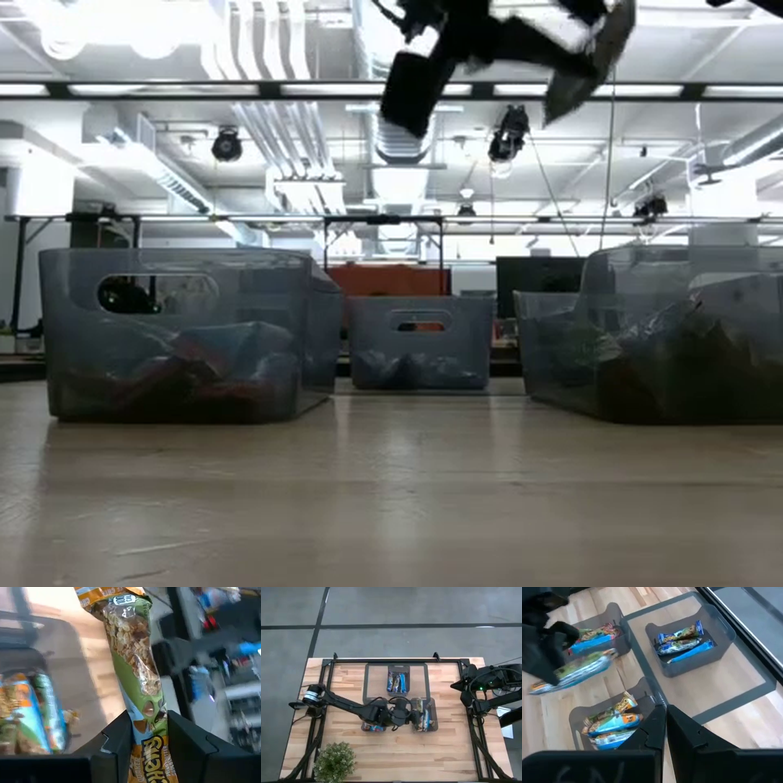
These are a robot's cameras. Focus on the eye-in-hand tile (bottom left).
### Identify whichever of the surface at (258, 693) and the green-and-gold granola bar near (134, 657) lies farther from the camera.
surface at (258, 693)

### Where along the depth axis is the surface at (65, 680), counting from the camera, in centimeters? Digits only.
32.0

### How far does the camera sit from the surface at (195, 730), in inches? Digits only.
3.0

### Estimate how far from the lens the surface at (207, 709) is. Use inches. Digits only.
37.4

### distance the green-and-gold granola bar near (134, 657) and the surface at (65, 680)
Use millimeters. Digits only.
265

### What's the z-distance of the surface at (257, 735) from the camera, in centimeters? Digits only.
408.9

